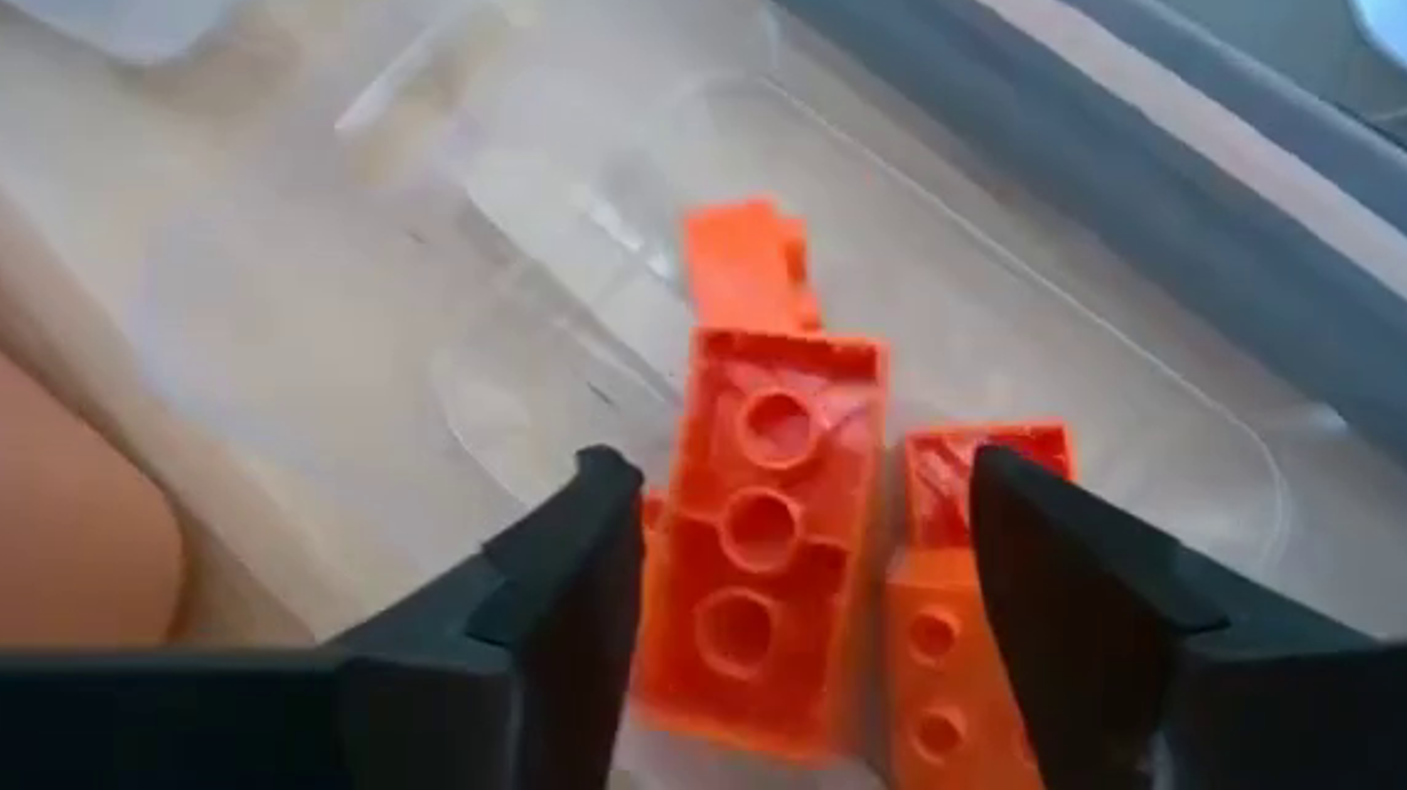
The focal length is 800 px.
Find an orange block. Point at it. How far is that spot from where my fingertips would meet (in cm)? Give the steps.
Where the fingertips would meet: pixel (795, 487), depth: about 10.9 cm
Orange block: pixel (749, 286), depth: about 16.2 cm
Ahead = object depth - fingertip depth = 16.2 - 10.9 = 5.3 cm
Right of the fingertips: about -0.4 cm
Down from the fingertips: about -3.2 cm
Distance = sqrt(ahead^2 + right^2 + down^2) = sqrt(5.3^2 + (-0.4)^2 + (-3.2)^2) = 6.2 cm
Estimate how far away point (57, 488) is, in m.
0.203
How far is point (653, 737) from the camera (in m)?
0.178
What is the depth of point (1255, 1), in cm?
20.0
